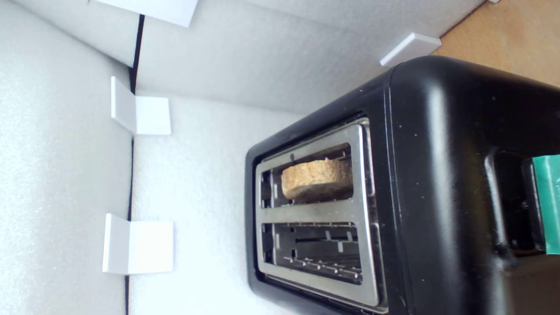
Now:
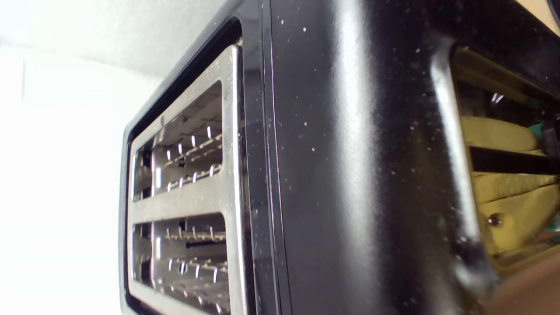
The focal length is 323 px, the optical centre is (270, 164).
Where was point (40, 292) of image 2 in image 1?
[221, 262]
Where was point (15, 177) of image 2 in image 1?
[202, 186]
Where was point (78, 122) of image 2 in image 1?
[233, 147]
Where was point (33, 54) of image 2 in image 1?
[203, 100]
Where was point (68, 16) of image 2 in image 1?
[231, 76]
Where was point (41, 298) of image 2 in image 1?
[222, 266]
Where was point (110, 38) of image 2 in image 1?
[254, 88]
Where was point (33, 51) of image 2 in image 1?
[203, 98]
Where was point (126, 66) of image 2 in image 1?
[259, 104]
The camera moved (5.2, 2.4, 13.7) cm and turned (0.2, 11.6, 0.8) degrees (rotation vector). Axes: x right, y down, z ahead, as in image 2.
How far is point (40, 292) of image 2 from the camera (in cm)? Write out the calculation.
Match in image 1: (221, 262)
Lens distortion: small
Corrected for the turn = (221, 262) rotated by (-0.2, -11.6, -0.8) degrees = (152, 270)
Shift in x = 152 - 40 = 112 px
Pixels from centre = 152 - 270 = -118 px
Depth = (focal length · move right - pixels from centre · move ahead) / shift = (323 · 5.2 - (-118) · 13.7) / 112 = (1679.6 - (-1616.6)) / 112 = 3296.2 / 112 = 29.4 cm
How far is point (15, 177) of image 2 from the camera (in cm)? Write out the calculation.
Match in image 1: (202, 186)
Lens distortion: small
Corrected for the turn = (202, 186) rotated by (-0.2, -11.6, -0.8) degrees = (130, 190)
Shift in x = 130 - 15 = 115 px
Pixels from centre = 130 - 270 = -140 px
Depth = (focal length · move right - pixels from centre · move ahead) / shift = (323 · 5.2 - (-140) · 13.7) / 115 = (1679.6 - (-1918)) / 115 = 3597.6 / 115 = 31.3 cm
